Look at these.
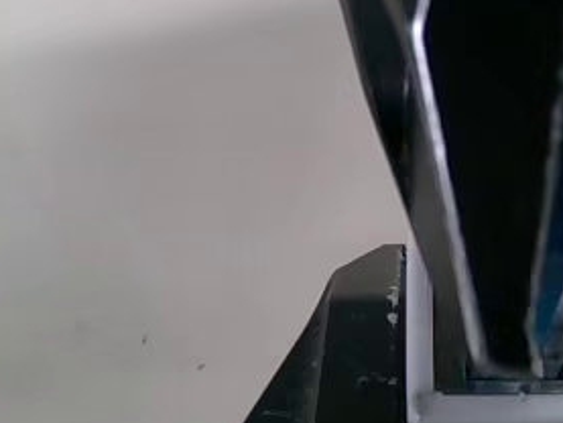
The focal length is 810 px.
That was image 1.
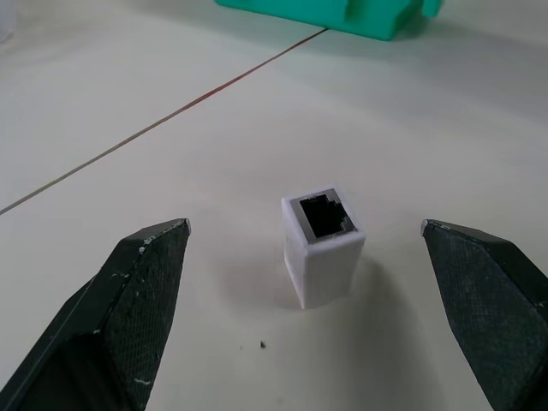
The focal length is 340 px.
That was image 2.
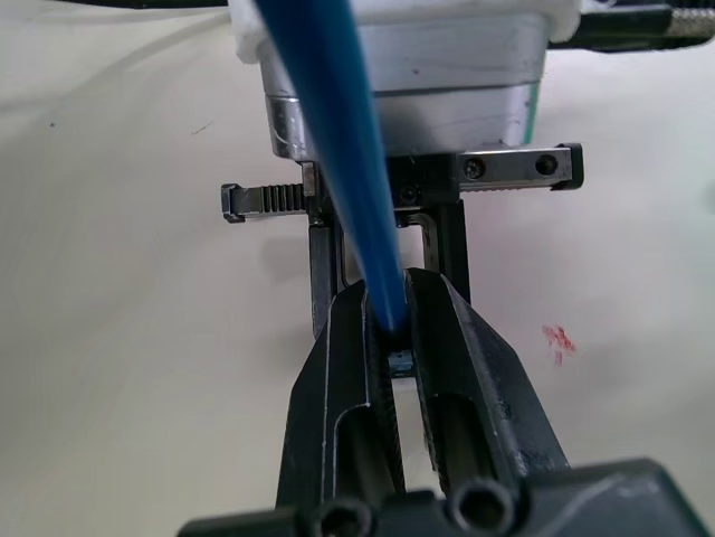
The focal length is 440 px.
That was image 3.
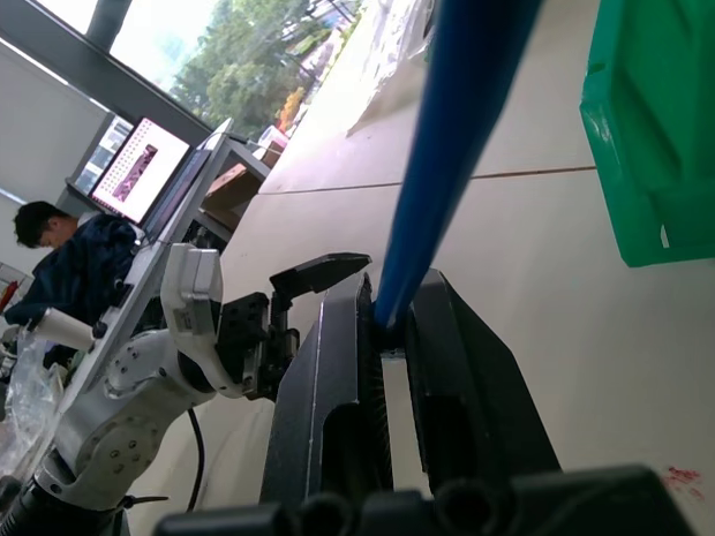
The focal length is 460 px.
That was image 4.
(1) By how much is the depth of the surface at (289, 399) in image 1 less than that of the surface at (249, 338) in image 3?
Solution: 9.9 centimeters
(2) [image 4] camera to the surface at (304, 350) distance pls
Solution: 7.6 centimeters
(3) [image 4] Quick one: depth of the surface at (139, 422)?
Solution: 29.4 centimeters
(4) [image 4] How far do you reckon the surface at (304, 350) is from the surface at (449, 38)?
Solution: 5.2 centimeters
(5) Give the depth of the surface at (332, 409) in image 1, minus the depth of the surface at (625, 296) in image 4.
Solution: -12.7 centimeters
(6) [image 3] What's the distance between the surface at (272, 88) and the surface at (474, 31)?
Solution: 3.8 centimeters
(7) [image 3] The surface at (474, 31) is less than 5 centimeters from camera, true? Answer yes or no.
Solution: no
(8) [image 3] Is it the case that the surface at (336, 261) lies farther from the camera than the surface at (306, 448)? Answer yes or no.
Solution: yes
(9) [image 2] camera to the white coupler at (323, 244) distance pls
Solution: 9.2 centimeters
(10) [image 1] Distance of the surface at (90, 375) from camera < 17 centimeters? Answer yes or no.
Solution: yes
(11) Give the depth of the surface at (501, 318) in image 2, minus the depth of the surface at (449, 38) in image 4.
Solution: 2.8 centimeters
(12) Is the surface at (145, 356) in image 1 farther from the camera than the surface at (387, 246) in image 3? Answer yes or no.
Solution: yes
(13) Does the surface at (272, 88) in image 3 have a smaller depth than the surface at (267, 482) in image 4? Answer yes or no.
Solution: no
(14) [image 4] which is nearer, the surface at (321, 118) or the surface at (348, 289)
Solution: the surface at (348, 289)
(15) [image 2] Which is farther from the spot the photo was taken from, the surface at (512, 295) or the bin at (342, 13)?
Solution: the bin at (342, 13)
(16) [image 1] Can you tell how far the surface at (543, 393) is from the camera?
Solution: 6.5 centimeters
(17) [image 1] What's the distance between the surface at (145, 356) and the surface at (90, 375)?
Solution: 0.8 centimeters
